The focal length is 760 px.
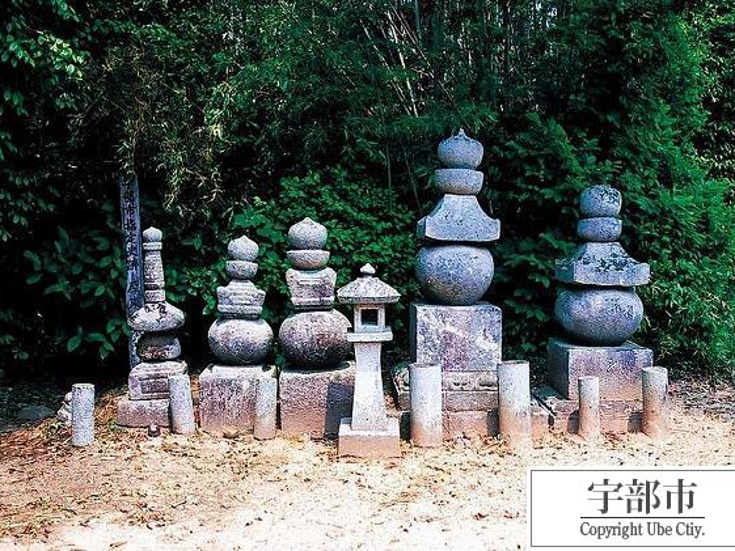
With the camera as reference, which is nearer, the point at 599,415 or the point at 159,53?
the point at 599,415

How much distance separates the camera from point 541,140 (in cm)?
646

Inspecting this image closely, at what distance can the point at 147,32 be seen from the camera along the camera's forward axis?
6.42 m

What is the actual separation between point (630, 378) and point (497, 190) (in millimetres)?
2229

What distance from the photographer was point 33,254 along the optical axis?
6.21 metres

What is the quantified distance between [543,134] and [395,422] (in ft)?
9.87

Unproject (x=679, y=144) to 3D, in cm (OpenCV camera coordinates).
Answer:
(314, -132, 764)

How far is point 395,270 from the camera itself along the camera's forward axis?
658cm

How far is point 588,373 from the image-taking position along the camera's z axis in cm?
520

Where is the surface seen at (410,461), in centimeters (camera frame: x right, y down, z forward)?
(26, 110, 450)

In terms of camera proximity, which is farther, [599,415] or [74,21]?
[74,21]

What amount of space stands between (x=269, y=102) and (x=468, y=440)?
11.7 feet

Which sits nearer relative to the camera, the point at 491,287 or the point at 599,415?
the point at 599,415

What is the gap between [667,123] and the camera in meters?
6.86

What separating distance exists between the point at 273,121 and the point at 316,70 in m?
0.61

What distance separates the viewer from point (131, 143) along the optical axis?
6.06 metres

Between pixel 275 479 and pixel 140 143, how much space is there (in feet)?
10.5

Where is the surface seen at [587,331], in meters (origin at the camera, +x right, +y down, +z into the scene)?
(1.51, 0.39, 5.21)

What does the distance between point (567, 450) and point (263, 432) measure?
192 centimetres

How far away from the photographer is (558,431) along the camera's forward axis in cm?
499

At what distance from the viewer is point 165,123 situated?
6290 millimetres
